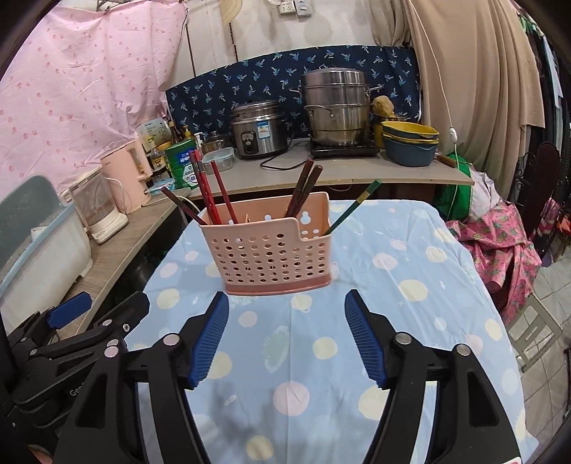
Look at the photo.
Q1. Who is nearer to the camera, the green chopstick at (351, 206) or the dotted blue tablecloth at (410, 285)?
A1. Weighing the green chopstick at (351, 206) against the dotted blue tablecloth at (410, 285) for camera distance, the nearer is the green chopstick.

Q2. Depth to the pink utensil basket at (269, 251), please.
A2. The range from the camera to the pink utensil basket at (269, 251) is 312 millimetres.

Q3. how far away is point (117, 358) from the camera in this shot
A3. Looking through the camera, point (117, 358) is about 55 millimetres away.

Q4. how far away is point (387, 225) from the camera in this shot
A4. Measured from the camera, point (387, 225) is 482 millimetres away.

